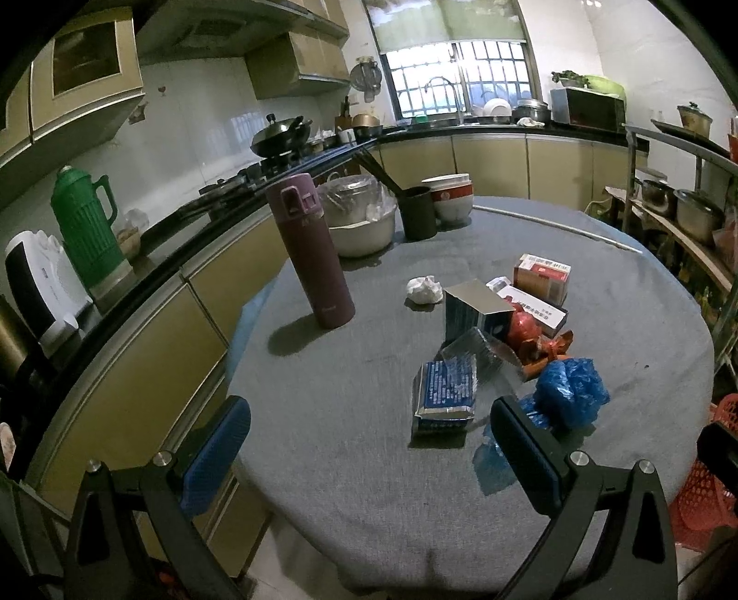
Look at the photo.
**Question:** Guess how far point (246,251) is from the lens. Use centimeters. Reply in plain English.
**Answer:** The estimated depth of point (246,251) from the camera is 62.7 centimeters.

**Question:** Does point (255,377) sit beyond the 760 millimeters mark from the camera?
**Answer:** No.

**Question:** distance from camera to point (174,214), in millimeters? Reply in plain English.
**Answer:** From the lens, point (174,214) is about 884 millimeters away.

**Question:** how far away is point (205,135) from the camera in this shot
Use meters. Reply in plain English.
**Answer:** The estimated depth of point (205,135) from the camera is 0.962 meters.

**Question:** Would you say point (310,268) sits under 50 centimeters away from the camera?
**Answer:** Yes.

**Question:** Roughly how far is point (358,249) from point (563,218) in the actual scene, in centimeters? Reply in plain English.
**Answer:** As the crow flies, point (358,249) to point (563,218) is 51.1 centimeters.

